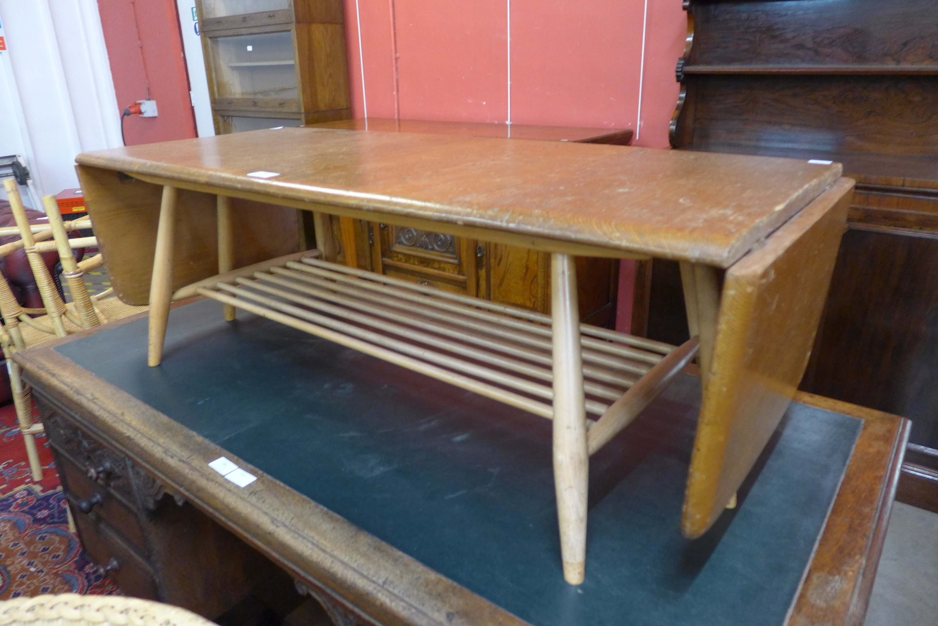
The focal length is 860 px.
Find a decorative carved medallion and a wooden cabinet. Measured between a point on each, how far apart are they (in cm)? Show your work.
Decorative carved medallion: at (425, 240), depth ≈ 249.7 cm
Wooden cabinet: at (472, 253), depth ≈ 234.3 cm
Offset across the image ≈ 14.5 cm
Depth offset = 249.7 − 234.3 = 15.4 cm
Total distance = √(offset across the image² + depth offset²) = √(14.5² + 15.4²) = 21.2 cm
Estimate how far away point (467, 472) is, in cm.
125.6
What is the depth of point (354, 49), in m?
2.944
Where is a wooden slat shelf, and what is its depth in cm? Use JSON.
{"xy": [447, 332], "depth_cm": 138.5}
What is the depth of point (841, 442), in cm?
128.8
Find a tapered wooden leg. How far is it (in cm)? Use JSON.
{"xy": [567, 417], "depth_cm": 106.4}
